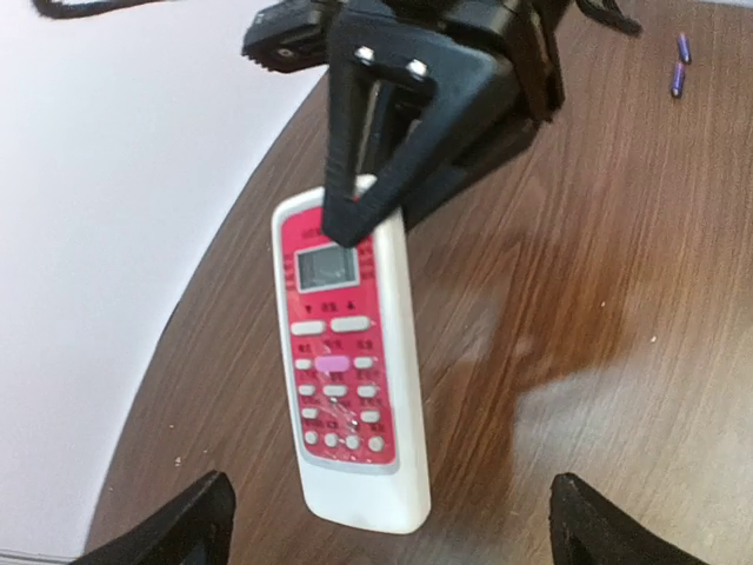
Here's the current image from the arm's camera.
Vector, fingertips to the purple battery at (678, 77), camera axes x right, y down, z forward, inches. [10.6, -10.0, 6.5]
How far and in which direction is the remote control from the gripper's fingertips? Give it as x, y, z in inches using camera axes x right, y down, z forward. [-0.6, -2.0, 1.8]
